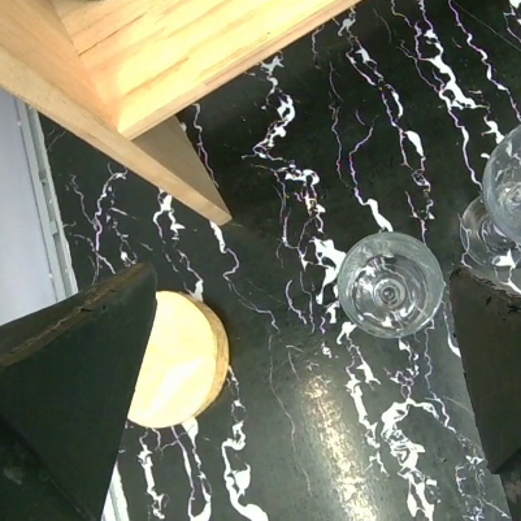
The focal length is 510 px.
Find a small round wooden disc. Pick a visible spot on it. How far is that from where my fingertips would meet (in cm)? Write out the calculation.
Where the fingertips would meet: pixel (299, 279), depth: about 14.9 cm
Small round wooden disc: pixel (183, 368), depth: about 40.7 cm
Ahead = object depth - fingertip depth = 40.7 - 14.9 = 25.8 cm
Right of the fingertips: about -9.6 cm
Down from the fingertips: about 10.5 cm
Distance = sqrt(ahead^2 + right^2 + down^2) = sqrt(25.8^2 + (-9.6)^2 + 10.5^2) = 29.5 cm
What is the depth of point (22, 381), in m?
0.080
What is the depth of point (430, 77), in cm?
47.4
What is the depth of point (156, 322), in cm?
41.7
